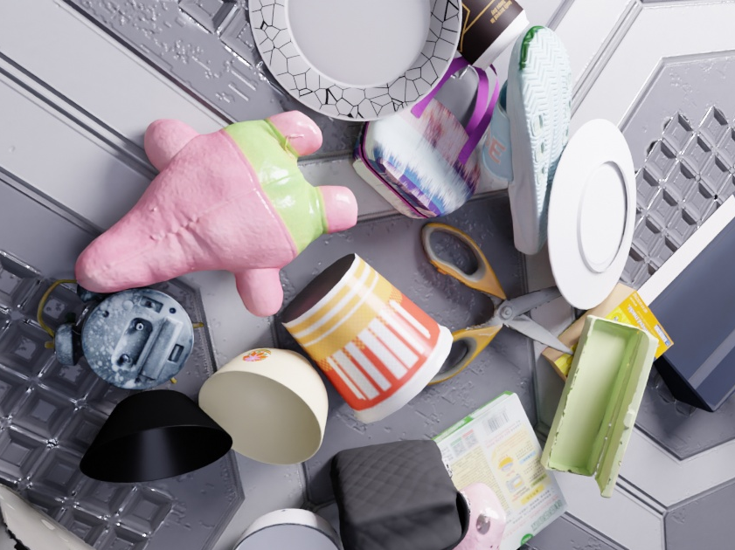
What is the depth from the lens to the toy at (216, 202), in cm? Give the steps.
Edge pixels: (112, 225), (355, 223)
True size parallel to the image plane ~ 20.7 cm
Apparent size = sqrt((355 - 112)**2 + (225 - 223)**2) = 243 px
Focal length ~ 800 px
Depth = focal length * true size / apparent size = 800 * 20.7 / 243 = 68.1 cm
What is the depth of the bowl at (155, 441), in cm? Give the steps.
Edge pixels: (79, 466), (230, 436)
True size parallel to the image plane ~ 13.6 cm
Apparent size = sqrt((230 - 79)**2 + (466 - 436)**2) = 154 px
Depth = focal length * true size / apparent size = 800 * 13.6 / 154 = 70.6 cm
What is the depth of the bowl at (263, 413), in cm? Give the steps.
Edge pixels: (198, 405), (328, 405)
True size parallel to the image plane ~ 12.2 cm
Apparent size = 328 - 198 = 130 px
Depth = focal length * true size / apparent size = 800 * 12.2 / 130 = 75.1 cm
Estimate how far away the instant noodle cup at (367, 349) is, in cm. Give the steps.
Edge pixels: (311, 280), (422, 390)
True size parallel to the image plane ~ 15.0 cm
Apparent size = sqrt((422 - 311)**2 + (390 - 280)**2) = 156 px
Depth = focal length * true size / apparent size = 800 * 15.0 / 156 = 76.9 cm
